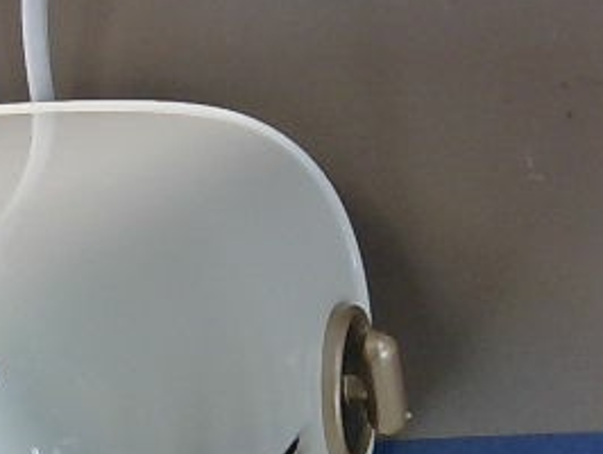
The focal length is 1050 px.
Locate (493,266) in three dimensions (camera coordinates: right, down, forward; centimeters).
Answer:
(5.0, 1.1, 28.2)

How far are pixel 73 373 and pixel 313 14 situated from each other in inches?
5.84

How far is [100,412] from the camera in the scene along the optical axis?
162 millimetres

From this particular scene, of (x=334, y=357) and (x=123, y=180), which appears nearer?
(x=123, y=180)

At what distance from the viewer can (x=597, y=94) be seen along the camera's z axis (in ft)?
0.87

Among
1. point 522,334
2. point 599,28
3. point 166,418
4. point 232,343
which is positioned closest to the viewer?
point 166,418

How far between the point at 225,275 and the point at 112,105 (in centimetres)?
10.2

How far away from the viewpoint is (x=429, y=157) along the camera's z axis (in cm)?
28.0

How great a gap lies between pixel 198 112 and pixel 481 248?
82mm

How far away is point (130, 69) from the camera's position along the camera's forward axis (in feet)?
0.98

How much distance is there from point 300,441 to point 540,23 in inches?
4.66

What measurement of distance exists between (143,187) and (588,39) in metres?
0.12

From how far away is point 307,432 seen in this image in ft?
0.74

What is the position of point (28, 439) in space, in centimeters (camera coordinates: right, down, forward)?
(-4.0, 3.1, 15.0)

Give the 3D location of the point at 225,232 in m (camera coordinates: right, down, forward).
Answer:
(-0.015, 0.001, 0.214)

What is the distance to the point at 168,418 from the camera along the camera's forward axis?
17.6 centimetres

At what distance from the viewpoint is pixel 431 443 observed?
0.979 ft

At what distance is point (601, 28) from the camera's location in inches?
10.32

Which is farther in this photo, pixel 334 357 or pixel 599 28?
pixel 599 28

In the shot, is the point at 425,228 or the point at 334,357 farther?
the point at 425,228

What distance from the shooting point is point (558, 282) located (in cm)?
27.9

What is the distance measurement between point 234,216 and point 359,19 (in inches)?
3.21

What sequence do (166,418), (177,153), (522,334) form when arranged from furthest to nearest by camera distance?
(522,334) → (177,153) → (166,418)
